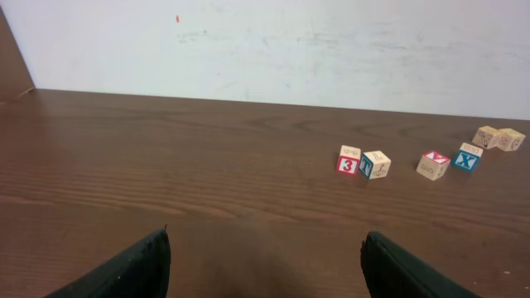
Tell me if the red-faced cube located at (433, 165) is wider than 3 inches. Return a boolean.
false
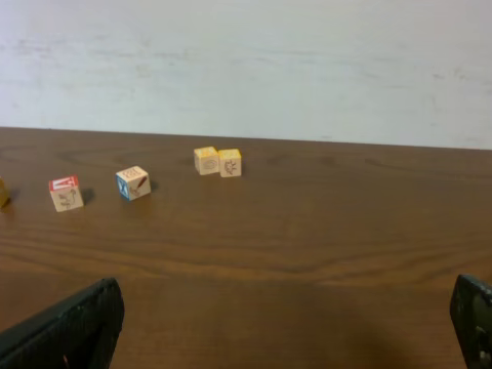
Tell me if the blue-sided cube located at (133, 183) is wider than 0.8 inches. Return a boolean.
true
